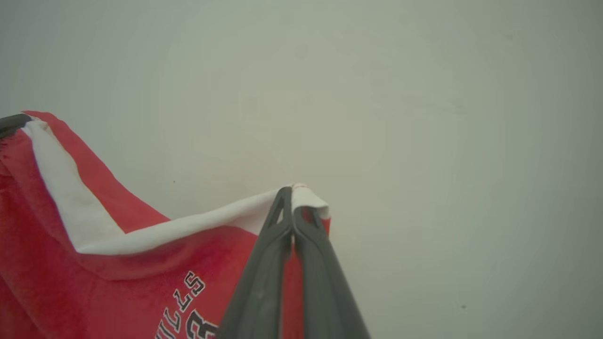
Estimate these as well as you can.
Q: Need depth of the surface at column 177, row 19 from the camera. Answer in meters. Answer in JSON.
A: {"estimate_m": 0.46}
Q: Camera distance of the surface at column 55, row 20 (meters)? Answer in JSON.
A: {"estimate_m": 0.51}
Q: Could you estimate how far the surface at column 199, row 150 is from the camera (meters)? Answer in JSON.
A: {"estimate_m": 0.47}
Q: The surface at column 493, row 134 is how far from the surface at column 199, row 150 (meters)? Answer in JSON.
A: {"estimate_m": 0.52}
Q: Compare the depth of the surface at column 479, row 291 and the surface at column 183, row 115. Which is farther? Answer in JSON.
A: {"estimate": "surface at column 183, row 115"}
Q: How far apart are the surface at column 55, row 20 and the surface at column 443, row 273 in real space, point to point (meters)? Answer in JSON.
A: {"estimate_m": 1.01}
